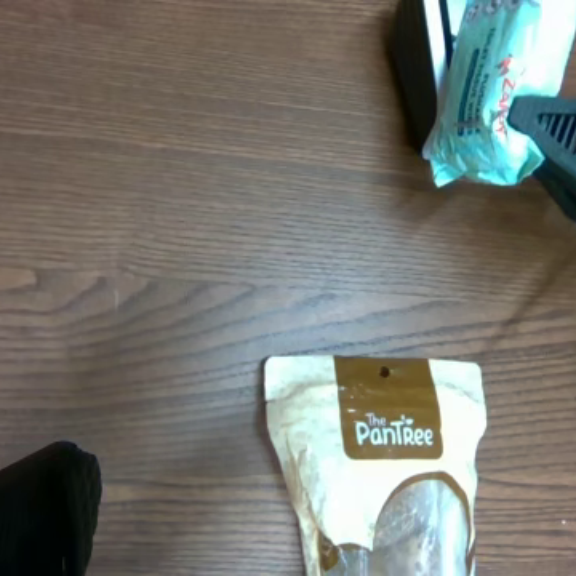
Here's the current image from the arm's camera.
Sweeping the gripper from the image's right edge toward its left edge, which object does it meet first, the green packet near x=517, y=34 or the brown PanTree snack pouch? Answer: the green packet
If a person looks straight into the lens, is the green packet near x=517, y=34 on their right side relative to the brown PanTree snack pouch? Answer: no
